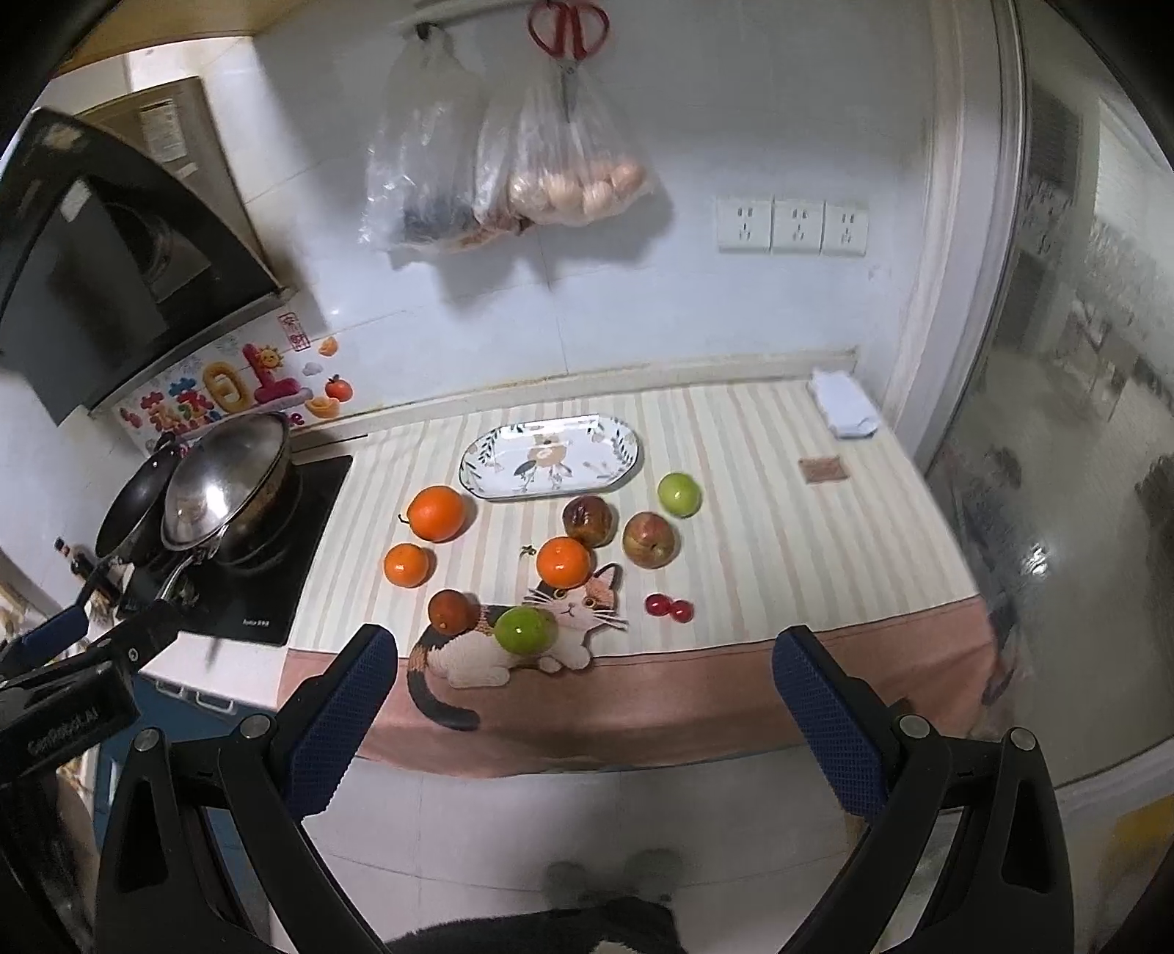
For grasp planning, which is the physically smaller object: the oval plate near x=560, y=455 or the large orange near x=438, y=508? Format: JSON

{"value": "large orange"}

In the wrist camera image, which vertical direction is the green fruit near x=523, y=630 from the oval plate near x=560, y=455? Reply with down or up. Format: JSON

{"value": "down"}

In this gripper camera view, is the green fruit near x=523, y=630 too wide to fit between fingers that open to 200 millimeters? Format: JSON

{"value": false}

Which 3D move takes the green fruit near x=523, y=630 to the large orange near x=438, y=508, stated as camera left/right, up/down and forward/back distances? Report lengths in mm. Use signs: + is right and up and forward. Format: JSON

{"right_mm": -133, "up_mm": 134, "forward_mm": 115}

